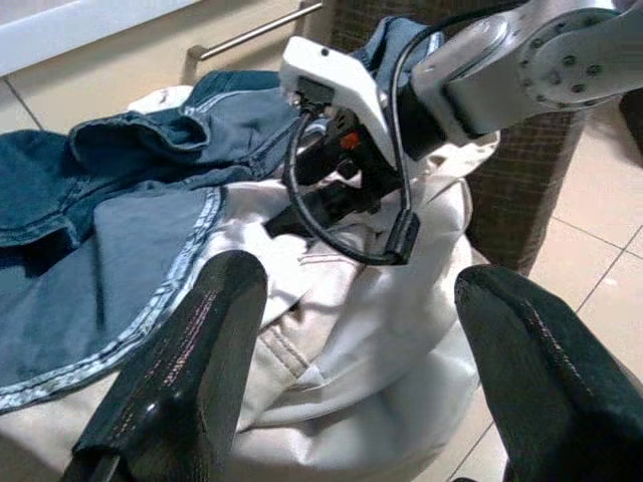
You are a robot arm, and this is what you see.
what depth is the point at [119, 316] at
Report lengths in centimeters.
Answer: 21.7 cm
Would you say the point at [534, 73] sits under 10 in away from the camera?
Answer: yes
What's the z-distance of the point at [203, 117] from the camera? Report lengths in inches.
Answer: 13.9 in
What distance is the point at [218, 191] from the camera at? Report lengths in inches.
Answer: 11.3 in
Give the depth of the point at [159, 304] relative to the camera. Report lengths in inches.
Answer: 8.8 in
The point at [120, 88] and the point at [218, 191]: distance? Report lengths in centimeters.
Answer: 23.5 cm
